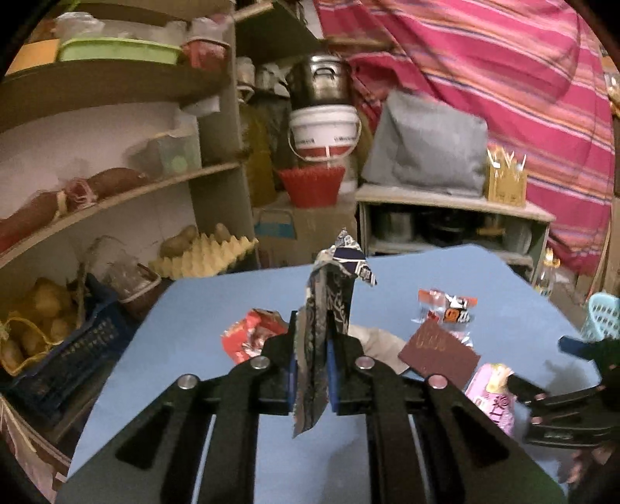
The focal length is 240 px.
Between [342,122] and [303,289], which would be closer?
[303,289]

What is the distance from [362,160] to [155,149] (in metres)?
0.801

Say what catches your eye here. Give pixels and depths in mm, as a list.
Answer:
- crumpled silver wrapper (319, 298): 105 mm

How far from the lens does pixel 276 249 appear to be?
80.5 cm

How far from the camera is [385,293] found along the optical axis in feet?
1.202

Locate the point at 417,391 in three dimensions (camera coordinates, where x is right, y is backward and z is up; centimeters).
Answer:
(3.5, -6.3, -4.4)

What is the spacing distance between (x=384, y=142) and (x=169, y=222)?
0.852m

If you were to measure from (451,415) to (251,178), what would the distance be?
2.905 ft

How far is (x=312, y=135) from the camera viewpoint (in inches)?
33.82

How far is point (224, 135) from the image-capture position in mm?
663

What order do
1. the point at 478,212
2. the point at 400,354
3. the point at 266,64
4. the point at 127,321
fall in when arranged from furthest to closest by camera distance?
the point at 266,64 → the point at 478,212 → the point at 127,321 → the point at 400,354

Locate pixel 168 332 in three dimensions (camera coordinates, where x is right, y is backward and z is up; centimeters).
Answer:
(-22.8, -32.1, -12.4)

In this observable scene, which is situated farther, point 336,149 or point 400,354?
point 336,149

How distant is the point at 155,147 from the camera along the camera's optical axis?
18.03 inches

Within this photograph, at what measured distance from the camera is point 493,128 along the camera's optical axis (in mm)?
716

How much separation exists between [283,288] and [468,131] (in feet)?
2.558

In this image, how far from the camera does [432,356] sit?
0.695 ft

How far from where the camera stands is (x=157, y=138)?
1.459 feet
